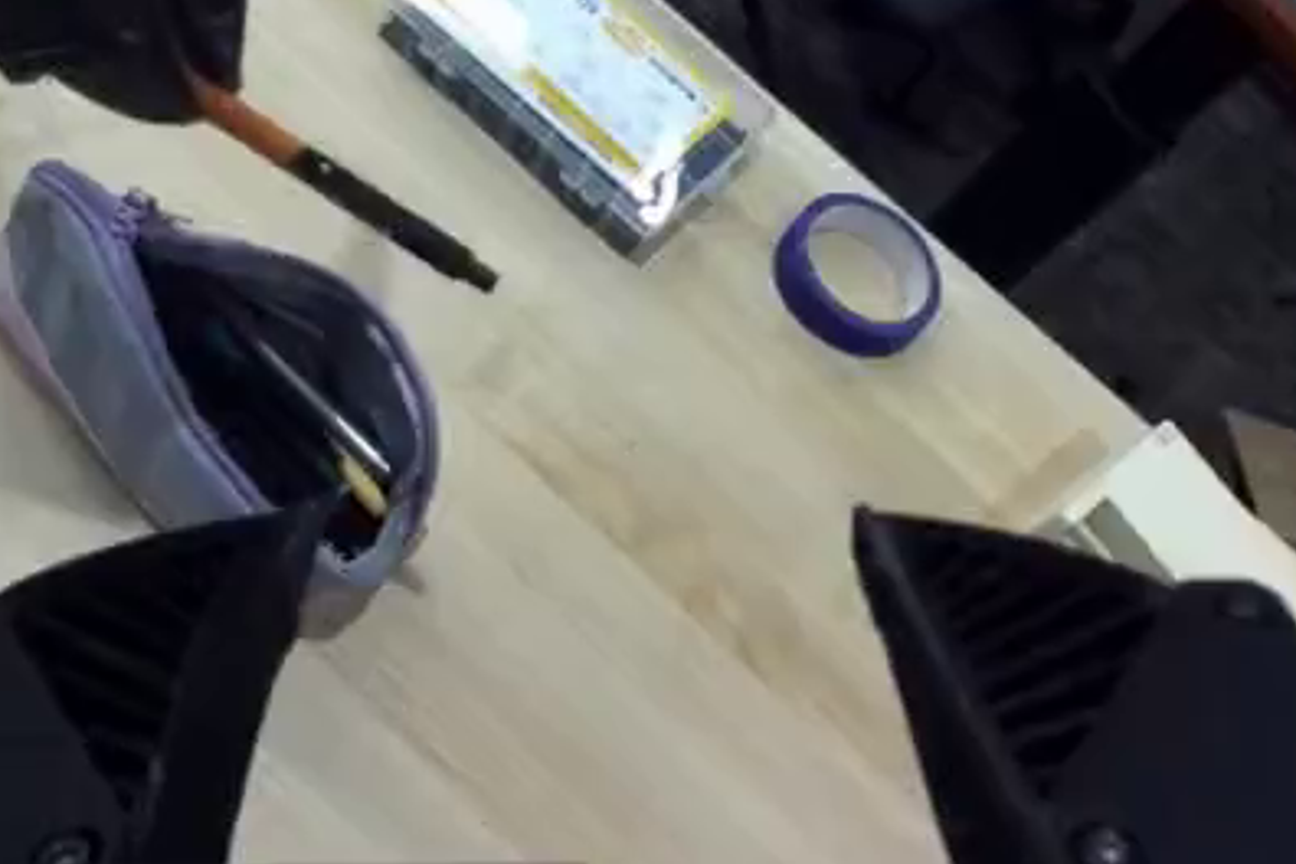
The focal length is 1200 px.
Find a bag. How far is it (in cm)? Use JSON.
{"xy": [112, 328], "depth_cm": 44.0}
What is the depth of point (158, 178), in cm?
57.7
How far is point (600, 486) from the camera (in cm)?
58.3
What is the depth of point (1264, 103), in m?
2.62
